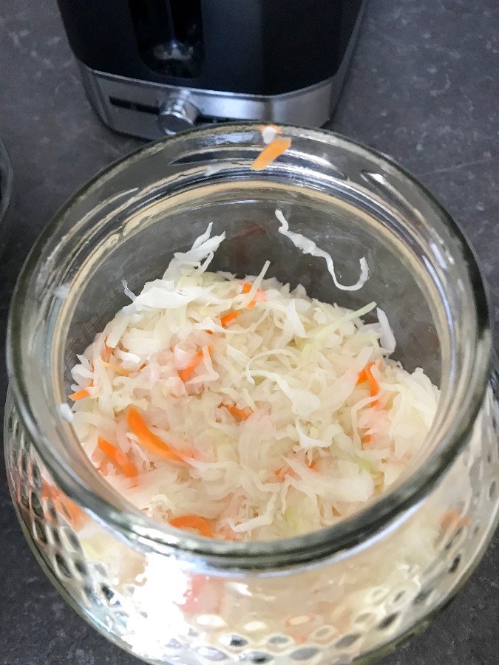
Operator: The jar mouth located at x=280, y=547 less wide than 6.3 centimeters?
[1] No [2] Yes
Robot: [1]
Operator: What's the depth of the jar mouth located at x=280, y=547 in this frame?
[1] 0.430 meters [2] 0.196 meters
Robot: [2]
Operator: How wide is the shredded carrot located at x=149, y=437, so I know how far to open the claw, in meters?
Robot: 0.004 meters.
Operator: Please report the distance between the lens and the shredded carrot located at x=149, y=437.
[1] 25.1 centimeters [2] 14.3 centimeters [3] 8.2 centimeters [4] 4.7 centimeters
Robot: [1]
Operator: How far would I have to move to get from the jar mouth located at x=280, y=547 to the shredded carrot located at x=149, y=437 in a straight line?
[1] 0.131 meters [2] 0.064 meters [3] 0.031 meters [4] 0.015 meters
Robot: [2]
